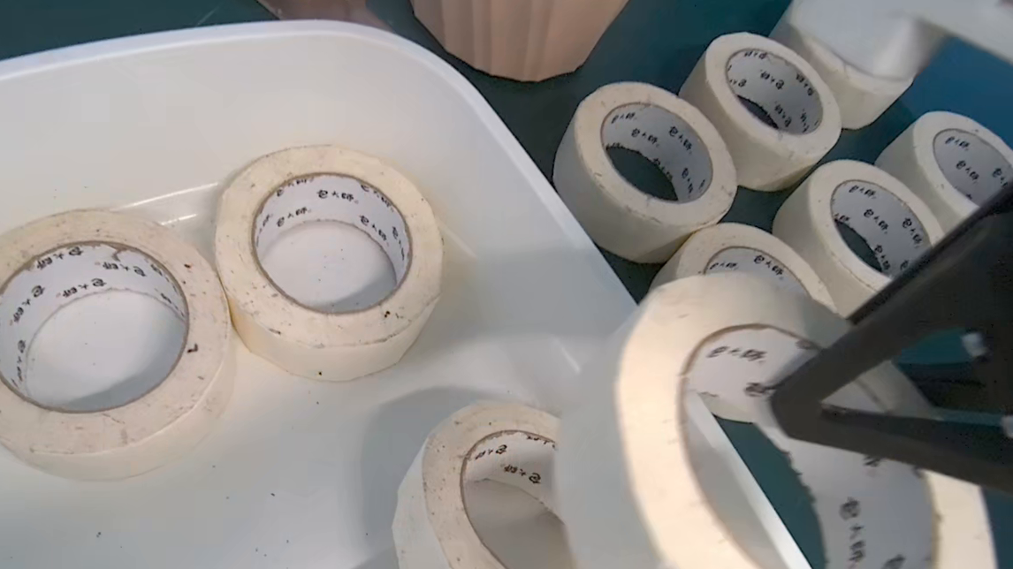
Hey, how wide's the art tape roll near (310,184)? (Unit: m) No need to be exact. 0.11
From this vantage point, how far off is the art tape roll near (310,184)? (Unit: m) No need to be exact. 0.32
